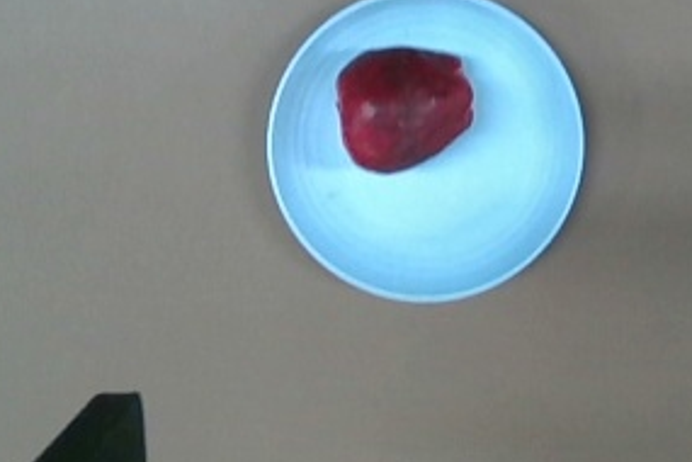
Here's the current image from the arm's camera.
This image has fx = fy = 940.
> With pixel columns counted from the left edge, is the centre column minus the plate located at x=496, y=210's column negative or positive?
Negative.
> Of two statements, 'the plate located at x=496, y=210 is left of the centre' and 'the plate located at x=496, y=210 is right of the centre', which is false, the second or the first?
The first.
